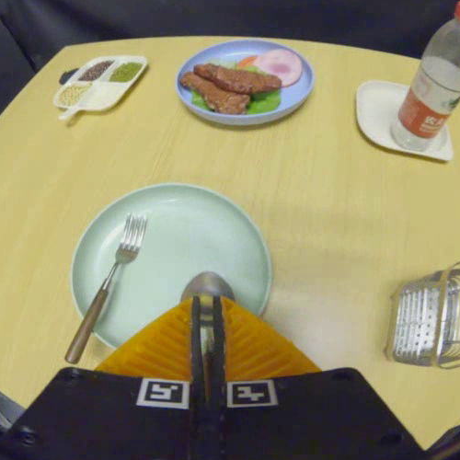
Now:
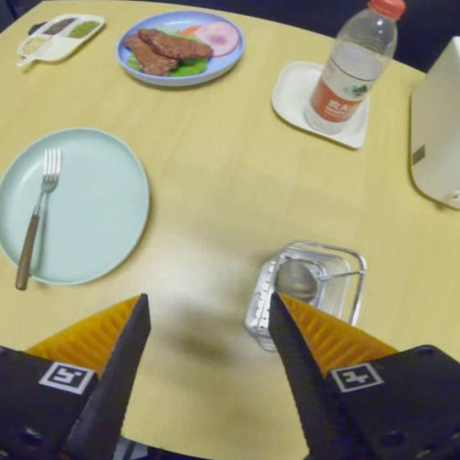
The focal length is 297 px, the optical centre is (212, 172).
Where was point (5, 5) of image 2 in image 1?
[21, 55]
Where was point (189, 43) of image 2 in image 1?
[254, 75]
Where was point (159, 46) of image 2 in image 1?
[226, 81]
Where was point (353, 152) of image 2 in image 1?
[446, 164]
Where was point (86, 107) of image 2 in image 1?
[159, 156]
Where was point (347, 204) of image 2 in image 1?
[454, 218]
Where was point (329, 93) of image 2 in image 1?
[425, 110]
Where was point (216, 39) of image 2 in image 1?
[279, 67]
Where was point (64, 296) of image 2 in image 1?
hidden
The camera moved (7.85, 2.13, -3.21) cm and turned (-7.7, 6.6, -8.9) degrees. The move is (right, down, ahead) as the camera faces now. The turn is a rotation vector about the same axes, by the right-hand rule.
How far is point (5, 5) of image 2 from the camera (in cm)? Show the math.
In image 1: (21, 55)
Lens distortion: too large to triangulate
Estimated depth ≈ 65.4 cm
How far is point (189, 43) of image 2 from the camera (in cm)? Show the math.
In image 1: (254, 75)
Lens distortion: too large to triangulate
Estimated depth ≈ 41.5 cm
